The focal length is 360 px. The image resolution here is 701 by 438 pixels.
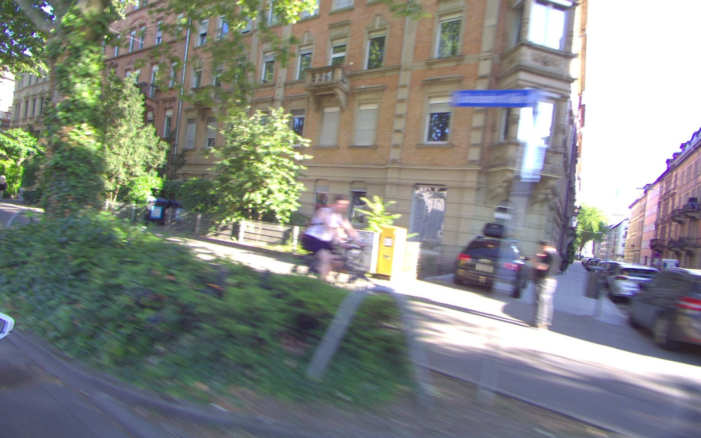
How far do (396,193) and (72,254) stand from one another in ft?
43.1

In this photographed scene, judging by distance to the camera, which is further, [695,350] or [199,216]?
[199,216]

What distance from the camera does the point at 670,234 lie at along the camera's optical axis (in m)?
49.2

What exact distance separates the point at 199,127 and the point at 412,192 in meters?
16.3

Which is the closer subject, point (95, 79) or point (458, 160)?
point (95, 79)

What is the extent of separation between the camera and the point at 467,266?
31.7ft

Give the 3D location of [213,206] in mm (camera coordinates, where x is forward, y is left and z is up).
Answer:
(14982, 5762, 889)

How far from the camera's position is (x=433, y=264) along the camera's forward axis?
1266cm

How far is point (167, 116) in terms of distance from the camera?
2692cm

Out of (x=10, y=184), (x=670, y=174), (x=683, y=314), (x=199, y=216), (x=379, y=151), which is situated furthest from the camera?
(x=670, y=174)

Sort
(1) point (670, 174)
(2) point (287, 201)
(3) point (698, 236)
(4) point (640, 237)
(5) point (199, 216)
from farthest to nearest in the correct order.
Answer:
(4) point (640, 237) > (1) point (670, 174) > (3) point (698, 236) > (5) point (199, 216) > (2) point (287, 201)

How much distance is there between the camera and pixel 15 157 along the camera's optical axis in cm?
2767

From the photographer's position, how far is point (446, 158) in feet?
49.5

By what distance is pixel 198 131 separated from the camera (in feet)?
80.1

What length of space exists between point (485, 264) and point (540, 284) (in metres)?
2.94

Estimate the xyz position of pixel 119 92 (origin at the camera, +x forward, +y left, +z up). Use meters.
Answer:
(9.29, 6.01, 3.39)

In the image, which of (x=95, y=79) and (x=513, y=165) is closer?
(x=95, y=79)

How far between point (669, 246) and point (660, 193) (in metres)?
19.6

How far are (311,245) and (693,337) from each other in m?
6.16

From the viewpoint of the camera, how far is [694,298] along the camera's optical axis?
5.75 metres

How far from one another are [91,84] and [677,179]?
2542 inches

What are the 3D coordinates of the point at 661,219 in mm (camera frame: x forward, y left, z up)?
(54351, -46605, 1426)

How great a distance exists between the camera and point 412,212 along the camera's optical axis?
52.5 ft
